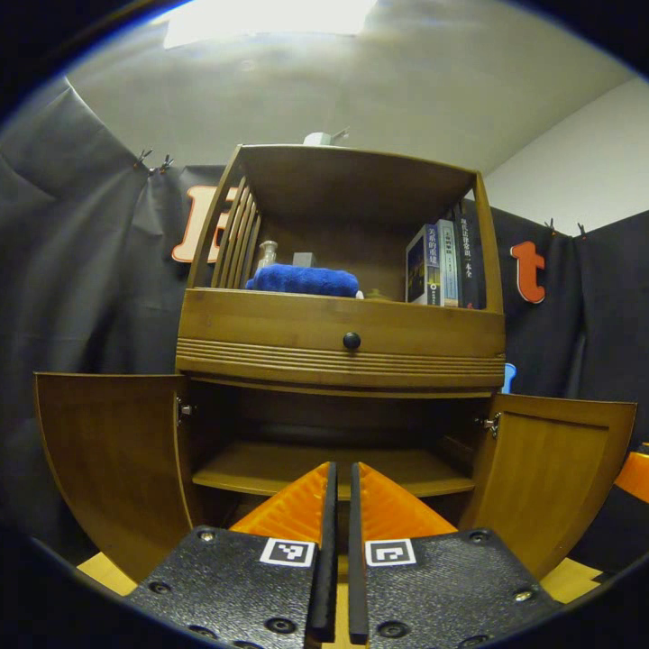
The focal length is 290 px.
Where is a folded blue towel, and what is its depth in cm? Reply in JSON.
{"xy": [302, 279], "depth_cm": 44.8}
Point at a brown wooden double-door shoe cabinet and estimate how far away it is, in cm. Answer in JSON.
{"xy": [341, 342], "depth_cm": 41.3}
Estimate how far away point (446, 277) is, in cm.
56.7
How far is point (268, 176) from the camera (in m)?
0.607
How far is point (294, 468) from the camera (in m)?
0.506
